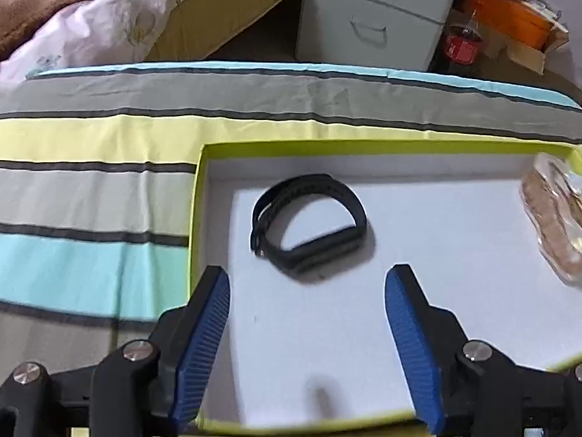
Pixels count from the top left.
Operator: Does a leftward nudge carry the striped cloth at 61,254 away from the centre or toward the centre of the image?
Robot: away from the centre
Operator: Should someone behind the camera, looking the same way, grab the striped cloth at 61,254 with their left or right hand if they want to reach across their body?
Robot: right
